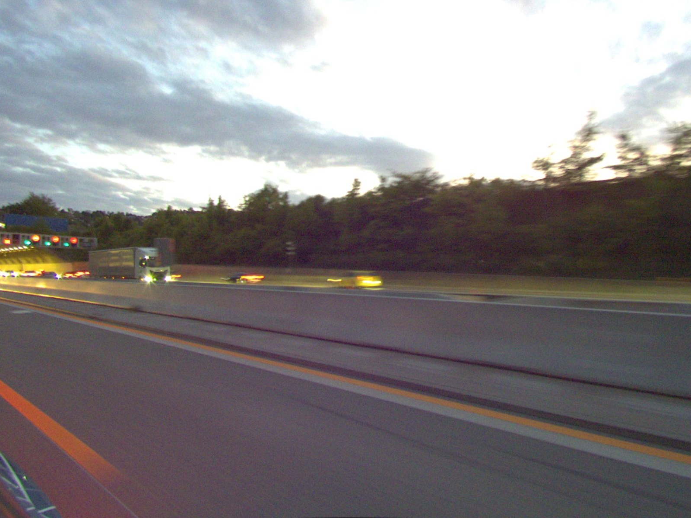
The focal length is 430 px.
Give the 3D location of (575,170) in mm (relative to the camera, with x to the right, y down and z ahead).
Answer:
(21992, -8207, 40664)

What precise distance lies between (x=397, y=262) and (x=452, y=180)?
1138 cm

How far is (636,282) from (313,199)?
50.9m

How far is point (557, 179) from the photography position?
1737 inches

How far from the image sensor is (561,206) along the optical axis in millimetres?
38298

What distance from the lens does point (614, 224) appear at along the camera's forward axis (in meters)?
31.5

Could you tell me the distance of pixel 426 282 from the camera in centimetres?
3728

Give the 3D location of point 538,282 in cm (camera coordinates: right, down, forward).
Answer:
(1386, 168, 3068)

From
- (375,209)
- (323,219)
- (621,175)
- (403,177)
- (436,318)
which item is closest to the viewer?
(436,318)

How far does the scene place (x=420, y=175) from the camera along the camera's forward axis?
54.4m

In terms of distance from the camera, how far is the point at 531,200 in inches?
1746

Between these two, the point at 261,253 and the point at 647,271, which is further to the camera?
the point at 261,253

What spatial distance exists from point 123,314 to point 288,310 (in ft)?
21.0

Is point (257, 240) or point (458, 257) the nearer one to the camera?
point (458, 257)

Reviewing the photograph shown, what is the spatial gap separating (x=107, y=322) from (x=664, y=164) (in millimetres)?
44807

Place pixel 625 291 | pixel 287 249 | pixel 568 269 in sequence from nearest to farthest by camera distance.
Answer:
pixel 625 291
pixel 568 269
pixel 287 249

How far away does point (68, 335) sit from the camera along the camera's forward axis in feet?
30.2

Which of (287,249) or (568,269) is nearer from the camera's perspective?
(568,269)

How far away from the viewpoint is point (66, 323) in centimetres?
1105

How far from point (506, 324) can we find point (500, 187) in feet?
131

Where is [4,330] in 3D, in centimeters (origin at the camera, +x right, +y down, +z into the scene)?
(-800, 163, 1027)

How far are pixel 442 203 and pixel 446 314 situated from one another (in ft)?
137

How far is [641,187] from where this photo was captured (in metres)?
35.2
